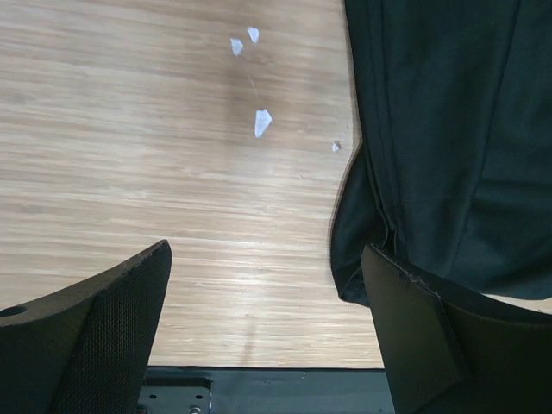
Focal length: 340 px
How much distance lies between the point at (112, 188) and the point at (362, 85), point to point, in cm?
approx. 15.8 centimetres
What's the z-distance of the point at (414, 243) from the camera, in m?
approx. 0.239 metres
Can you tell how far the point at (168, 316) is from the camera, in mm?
approx. 264 millimetres
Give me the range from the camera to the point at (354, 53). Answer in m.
approx. 0.175 metres
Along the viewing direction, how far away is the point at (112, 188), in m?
approx. 0.206 metres
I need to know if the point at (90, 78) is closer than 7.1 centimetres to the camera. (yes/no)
no
